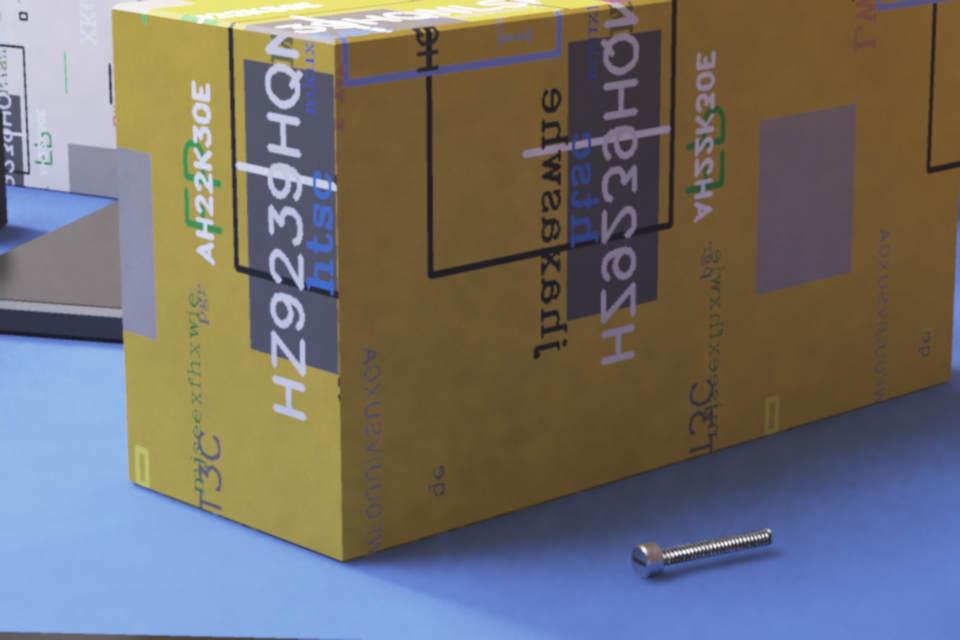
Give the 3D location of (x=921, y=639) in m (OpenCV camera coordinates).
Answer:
(0.068, 0.049, 0.409)

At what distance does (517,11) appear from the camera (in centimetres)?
45.3

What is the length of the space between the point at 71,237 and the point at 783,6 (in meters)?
0.23

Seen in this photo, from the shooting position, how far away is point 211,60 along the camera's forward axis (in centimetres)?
44.6

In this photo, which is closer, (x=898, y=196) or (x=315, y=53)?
(x=315, y=53)

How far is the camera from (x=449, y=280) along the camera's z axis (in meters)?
0.45

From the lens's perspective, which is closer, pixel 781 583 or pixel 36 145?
pixel 781 583

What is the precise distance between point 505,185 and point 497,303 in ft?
0.07

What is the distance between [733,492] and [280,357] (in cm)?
9.1

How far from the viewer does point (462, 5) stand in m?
0.46

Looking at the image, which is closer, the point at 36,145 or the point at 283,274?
the point at 283,274

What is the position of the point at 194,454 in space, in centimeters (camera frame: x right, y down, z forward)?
(-5.1, 2.4, 46.9)

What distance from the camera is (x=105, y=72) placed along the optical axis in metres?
0.73

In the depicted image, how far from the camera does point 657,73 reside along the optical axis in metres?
0.47

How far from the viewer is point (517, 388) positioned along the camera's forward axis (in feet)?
1.52

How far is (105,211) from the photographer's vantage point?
684 millimetres

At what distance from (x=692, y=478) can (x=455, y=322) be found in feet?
0.21
